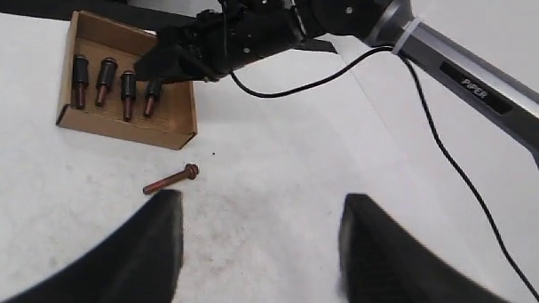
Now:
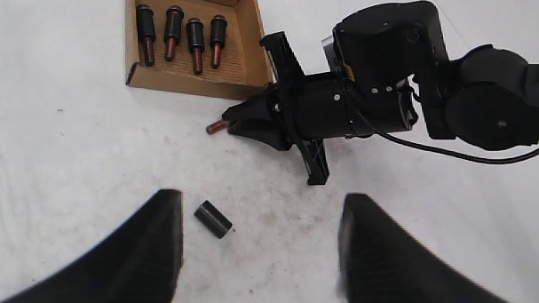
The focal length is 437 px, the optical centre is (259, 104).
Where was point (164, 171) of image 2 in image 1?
[83, 207]
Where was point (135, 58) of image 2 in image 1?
[67, 100]
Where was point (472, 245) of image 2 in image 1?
hidden
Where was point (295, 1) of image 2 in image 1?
hidden
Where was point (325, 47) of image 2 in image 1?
moved
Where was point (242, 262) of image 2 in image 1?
hidden
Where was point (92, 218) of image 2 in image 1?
[5, 246]
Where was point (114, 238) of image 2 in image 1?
on the gripper
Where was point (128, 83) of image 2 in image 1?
[58, 124]
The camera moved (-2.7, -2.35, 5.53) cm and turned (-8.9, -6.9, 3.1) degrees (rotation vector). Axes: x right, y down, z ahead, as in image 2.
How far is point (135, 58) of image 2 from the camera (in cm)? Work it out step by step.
In image 1: (67, 100)
Lens distortion: small
With the camera's turn undone = (67, 100) rotated by (8.9, 6.9, -3.1) degrees = (123, 42)
Shift in y = 42 − 58 = -16 px
Pixels from centre = 42 − 104 = -62 px
Depth = (focal length × move down − pixels from centre × move ahead) / shift = (437 × (-2.35) − (-62) × 5.53) / (-16) = (-1026.95 − (-342.86)) / (-16) = -684.09 / (-16) = 42.8 cm
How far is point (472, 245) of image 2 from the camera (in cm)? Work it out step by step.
In image 1: hidden, so can't triangulate
Depth ≈ 54.9 cm
